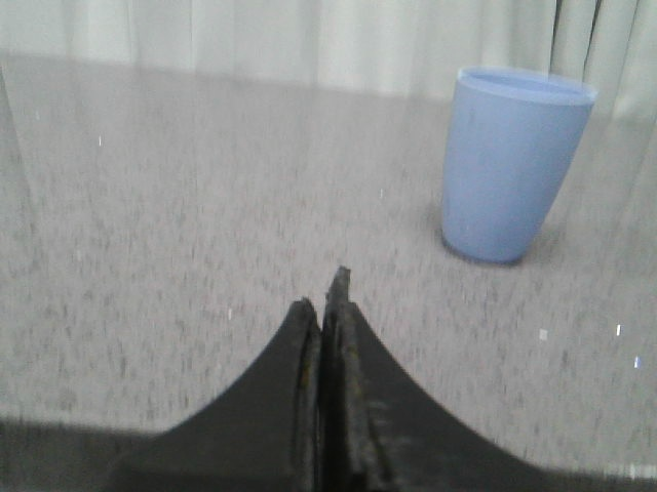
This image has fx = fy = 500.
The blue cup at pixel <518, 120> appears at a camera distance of 0.27 m.
